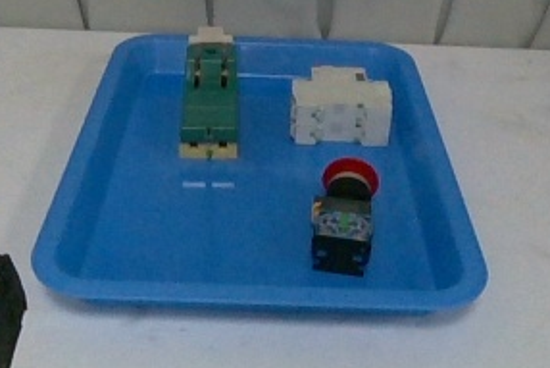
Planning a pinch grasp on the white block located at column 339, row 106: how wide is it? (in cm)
7.6 cm
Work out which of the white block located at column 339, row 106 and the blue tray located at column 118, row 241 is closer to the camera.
the blue tray
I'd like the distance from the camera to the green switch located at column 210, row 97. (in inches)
23.4 in
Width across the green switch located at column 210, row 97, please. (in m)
0.042 m
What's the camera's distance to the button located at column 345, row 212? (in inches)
18.8 in
